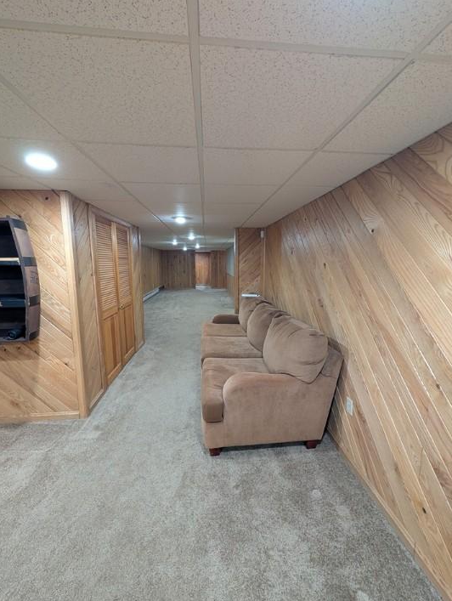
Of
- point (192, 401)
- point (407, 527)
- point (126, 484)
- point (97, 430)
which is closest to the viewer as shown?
point (407, 527)

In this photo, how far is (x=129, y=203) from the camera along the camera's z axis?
8.30 feet

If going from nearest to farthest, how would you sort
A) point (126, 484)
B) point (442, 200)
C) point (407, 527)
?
point (442, 200)
point (407, 527)
point (126, 484)

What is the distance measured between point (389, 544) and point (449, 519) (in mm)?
417

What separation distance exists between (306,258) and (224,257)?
31.0ft

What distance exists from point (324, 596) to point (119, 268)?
3.50 m

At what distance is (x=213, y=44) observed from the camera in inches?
26.9

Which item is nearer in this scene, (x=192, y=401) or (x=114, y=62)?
(x=114, y=62)

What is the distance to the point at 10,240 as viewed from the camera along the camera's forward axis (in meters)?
2.05

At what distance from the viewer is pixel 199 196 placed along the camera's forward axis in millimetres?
2312

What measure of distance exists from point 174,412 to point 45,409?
4.04 feet

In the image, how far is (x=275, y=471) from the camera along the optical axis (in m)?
1.82

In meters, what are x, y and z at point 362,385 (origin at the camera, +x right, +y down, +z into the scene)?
(0.97, 0.60, 1.73)

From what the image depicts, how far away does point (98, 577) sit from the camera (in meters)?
1.21

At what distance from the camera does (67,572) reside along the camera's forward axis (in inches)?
48.3

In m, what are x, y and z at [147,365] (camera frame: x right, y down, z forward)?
(-1.17, 0.96, 3.67)

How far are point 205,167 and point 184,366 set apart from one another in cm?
279

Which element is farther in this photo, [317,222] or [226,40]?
[317,222]

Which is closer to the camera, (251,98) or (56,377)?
(251,98)

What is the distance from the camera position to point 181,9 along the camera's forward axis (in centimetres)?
60

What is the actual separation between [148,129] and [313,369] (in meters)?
1.84

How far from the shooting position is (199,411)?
2553 millimetres

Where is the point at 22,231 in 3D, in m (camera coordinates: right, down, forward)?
(-1.66, -0.56, 2.00)
